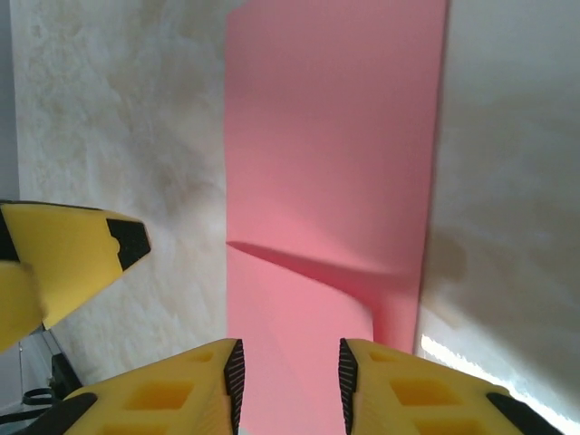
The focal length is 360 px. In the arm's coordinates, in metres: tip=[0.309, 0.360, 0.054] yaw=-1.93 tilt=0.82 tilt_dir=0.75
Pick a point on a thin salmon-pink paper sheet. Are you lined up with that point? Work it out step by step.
Thin salmon-pink paper sheet: pixel (333, 81)
Going straight down, the gripper lands at: (375, 312)
Offset right in the image ~ -0.017 m
Offset up in the image ~ 0.080 m
Image right, in the arm's axes = (cos(yaw), sin(yaw)) = (cos(-1.93), sin(-1.93)) = (-0.352, -0.936)
Image up, in the arm's axes = (-sin(yaw), cos(yaw)) = (0.936, -0.352)
Move = offset right * image right + offset up * image up = -0.017 * (-0.352, -0.936) + 0.080 * (0.936, -0.352) = (0.081, -0.012) m
Goal = tip + move = (0.309, 0.360) + (0.081, -0.012) = (0.390, 0.348) m
Distance to move = sqrt(0.081**2 + (-0.012)**2) = 0.082 m
Lined up (within 0.02 m)? 0.082 >= 0.02, so no
